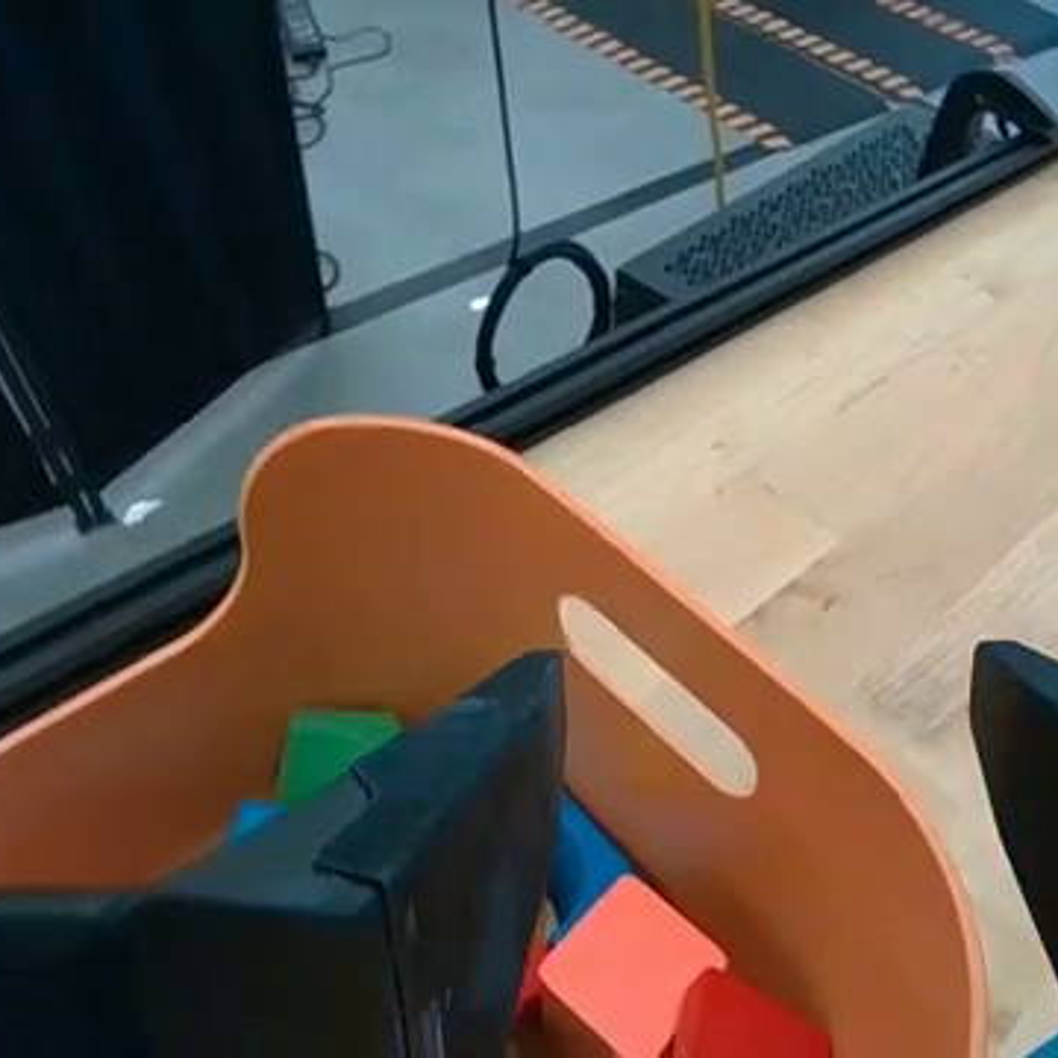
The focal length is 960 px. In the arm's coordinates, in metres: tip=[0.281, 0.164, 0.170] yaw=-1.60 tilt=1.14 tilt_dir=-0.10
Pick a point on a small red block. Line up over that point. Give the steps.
Small red block: pixel (712, 1015)
Going straight down, the gripper lands at: (646, 1030)
Gap right in the picture ≈ 0.012 m
Gap up in the picture ≈ 0.001 m
Picture right, in the arm's axes = (cos(yaw), sin(yaw)) = (cos(-1.60), sin(-1.60)) = (-0.029, -1.000)
Picture up, in the arm's axes = (-sin(yaw), cos(yaw)) = (1.000, -0.029)
Move = gap right * picture right + gap up * picture up = 0.012 * (-0.029, -1.000) + 0.001 * (1.000, -0.029) = (0.001, -0.012) m
Target = tip + move = (0.281, 0.164) + (0.001, -0.012) = (0.282, 0.152) m
Length of the move = sqrt(0.001^2 + (-0.012)^2) = 0.012 m
Lined up before moving (within 0.02 m)? 0.012 < 0.02, so yes
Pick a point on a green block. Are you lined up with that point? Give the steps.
Green block: pixel (333, 736)
Going straight down, the gripper lands at: (646, 1030)
Gap right in the picture ≈ -0.081 m
Gap up in the picture ≈ 0.075 m
Picture right, in the arm's axes = (cos(yaw), sin(yaw)) = (cos(-1.60), sin(-1.60)) = (-0.029, -1.000)
Picture up, in the arm's axes = (-sin(yaw), cos(yaw)) = (1.000, -0.029)
Move = gap right * picture right + gap up * picture up = -0.081 * (-0.029, -1.000) + 0.075 * (1.000, -0.029) = (0.077, 0.079) m
Target = tip + move = (0.281, 0.164) + (0.077, 0.079) = (0.358, 0.243) m
Length of the move = sqrt(0.077^2 + 0.079^2) = 0.110 m
Lined up (within 0.02 m)? 0.110 >= 0.02, so no
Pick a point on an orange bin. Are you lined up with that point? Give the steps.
Orange bin: pixel (418, 553)
Going straight down, the gripper lands at: (646, 1030)
Gap right in the picture ≈ -0.061 m
Gap up in the picture ≈ 0.097 m
Picture right, in the arm's axes = (cos(yaw), sin(yaw)) = (cos(-1.60), sin(-1.60)) = (-0.029, -1.000)
Picture up, in the arm's axes = (-sin(yaw), cos(yaw)) = (1.000, -0.029)
Move = gap right * picture right + gap up * picture up = -0.061 * (-0.029, -1.000) + 0.097 * (1.000, -0.029) = (0.099, 0.058) m
Target = tip + move = (0.281, 0.164) + (0.099, 0.058) = (0.380, 0.222) m
Length of the move = sqrt(0.099^2 + 0.058^2) = 0.115 m
Lined up (within 0.02 m)? 0.115 >= 0.02, so no
